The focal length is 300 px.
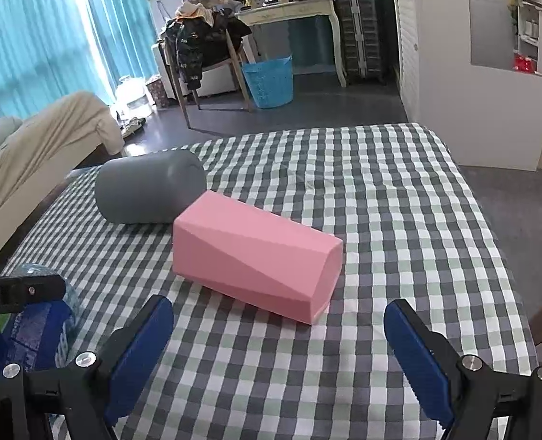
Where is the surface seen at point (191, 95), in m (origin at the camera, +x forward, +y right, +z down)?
(2.547, -0.761, -1.170)

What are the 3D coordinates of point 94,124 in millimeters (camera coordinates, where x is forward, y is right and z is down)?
(1404, -1011, -541)

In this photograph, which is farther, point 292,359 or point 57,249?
point 57,249

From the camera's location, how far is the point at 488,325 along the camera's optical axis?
138mm

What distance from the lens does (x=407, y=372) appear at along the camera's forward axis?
83 millimetres

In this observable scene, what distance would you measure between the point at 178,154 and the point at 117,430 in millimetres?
228

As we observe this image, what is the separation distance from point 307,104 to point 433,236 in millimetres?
1839

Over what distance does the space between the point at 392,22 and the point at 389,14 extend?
0.071 meters

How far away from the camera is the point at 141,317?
9.2cm

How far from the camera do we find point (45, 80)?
7.199ft

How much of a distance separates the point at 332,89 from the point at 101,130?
160.0 centimetres

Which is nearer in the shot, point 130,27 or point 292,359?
point 292,359

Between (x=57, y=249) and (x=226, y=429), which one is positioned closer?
(x=226, y=429)

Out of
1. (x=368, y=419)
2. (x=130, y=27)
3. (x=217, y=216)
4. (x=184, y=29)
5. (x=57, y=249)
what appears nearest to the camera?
(x=368, y=419)

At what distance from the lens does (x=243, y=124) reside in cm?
181.0

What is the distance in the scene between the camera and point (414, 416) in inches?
4.55

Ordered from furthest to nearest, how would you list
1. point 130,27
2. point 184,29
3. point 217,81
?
point 130,27 > point 217,81 > point 184,29

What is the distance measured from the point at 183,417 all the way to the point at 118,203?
0.655 feet

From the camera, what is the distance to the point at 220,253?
16.6 cm

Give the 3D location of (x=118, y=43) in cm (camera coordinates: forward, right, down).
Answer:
(274.2, -185.8, -211.5)

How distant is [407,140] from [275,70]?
1703mm

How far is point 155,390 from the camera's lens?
6.14 inches

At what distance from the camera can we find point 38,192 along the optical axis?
1.126 metres
